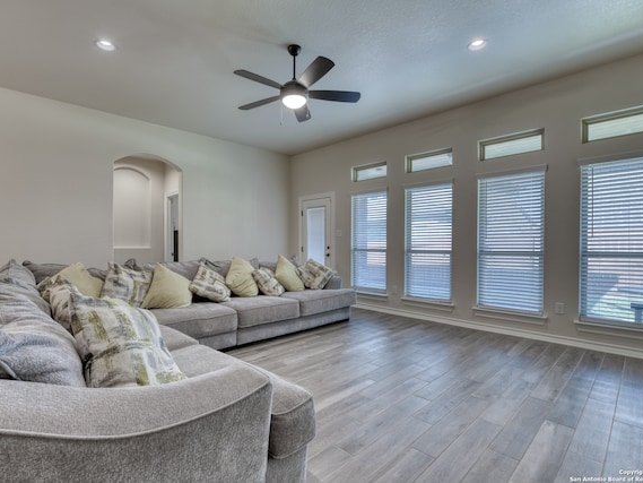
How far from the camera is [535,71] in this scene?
144 inches

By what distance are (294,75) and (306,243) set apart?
376 centimetres

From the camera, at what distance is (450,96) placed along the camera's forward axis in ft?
13.9

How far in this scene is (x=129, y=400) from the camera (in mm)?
752

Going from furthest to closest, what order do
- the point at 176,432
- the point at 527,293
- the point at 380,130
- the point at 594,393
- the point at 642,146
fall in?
the point at 380,130 > the point at 527,293 > the point at 642,146 > the point at 594,393 > the point at 176,432

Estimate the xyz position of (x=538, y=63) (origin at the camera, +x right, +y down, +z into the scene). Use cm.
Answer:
(227, -187, 351)

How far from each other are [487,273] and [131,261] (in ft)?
14.4

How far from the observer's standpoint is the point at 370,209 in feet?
18.6

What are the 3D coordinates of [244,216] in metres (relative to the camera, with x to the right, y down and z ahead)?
(-1.51, -0.48, 6.18)

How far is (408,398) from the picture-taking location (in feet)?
7.82

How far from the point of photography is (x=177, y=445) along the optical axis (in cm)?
75

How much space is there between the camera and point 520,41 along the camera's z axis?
308 centimetres

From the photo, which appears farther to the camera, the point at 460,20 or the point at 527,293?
the point at 527,293

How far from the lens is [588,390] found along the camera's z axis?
2585 mm

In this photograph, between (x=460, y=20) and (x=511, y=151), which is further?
(x=511, y=151)

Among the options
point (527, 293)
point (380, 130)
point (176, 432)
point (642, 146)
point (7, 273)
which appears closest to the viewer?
point (176, 432)

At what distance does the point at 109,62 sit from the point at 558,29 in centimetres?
431

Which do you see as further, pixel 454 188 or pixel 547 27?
pixel 454 188

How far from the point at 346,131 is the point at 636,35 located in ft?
11.4

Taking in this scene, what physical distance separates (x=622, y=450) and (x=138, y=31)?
457cm

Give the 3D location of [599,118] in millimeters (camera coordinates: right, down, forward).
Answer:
(3013, -1341, 3665)

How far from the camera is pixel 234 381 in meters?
0.91

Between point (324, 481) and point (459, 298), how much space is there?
358 centimetres
